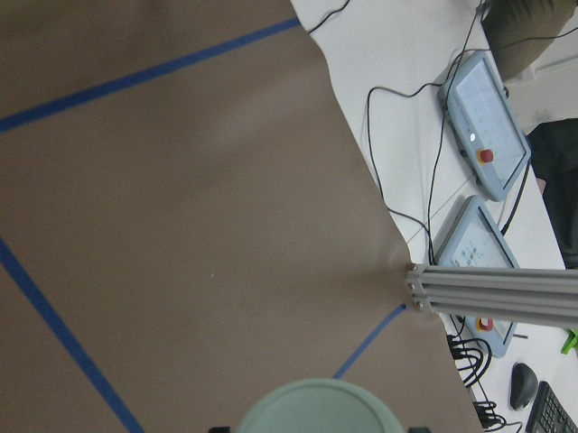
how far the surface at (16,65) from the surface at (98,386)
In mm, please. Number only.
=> 265
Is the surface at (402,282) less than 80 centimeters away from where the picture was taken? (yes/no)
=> Yes.
